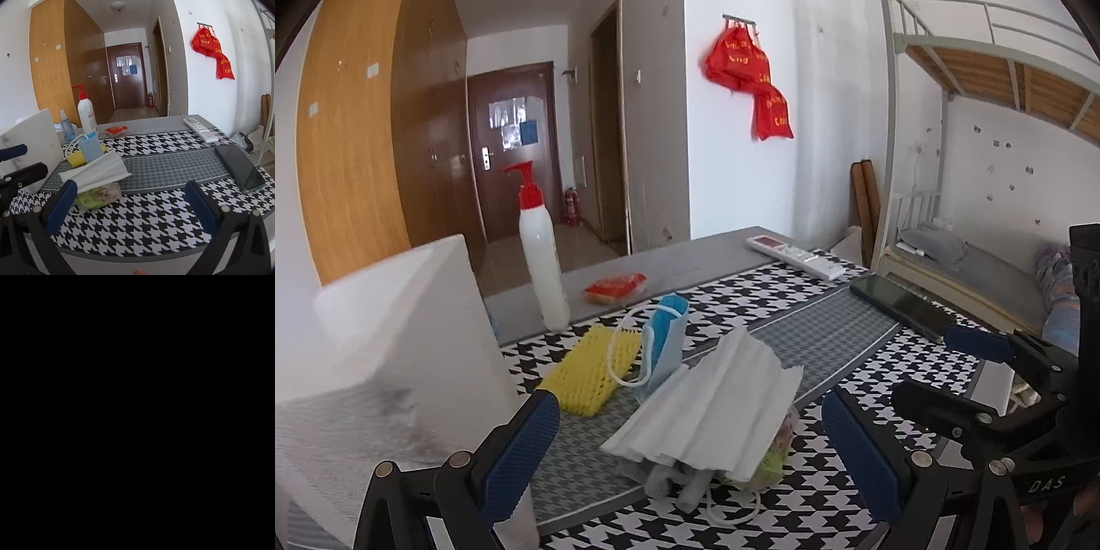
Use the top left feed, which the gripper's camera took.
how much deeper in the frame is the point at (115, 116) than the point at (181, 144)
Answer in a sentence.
The point at (115, 116) sits deeper in the scene than the point at (181, 144), by 121.6 in.
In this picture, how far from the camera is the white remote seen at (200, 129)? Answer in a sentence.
The estimated depth of the white remote seen at (200, 129) from the camera is 15.2 in.
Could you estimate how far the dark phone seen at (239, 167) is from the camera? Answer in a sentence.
The estimated depth of the dark phone seen at (239, 167) from the camera is 8.6 in.
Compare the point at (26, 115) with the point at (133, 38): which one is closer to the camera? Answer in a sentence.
Of the point at (133, 38) and the point at (26, 115), the one nearer the lens is the point at (26, 115).
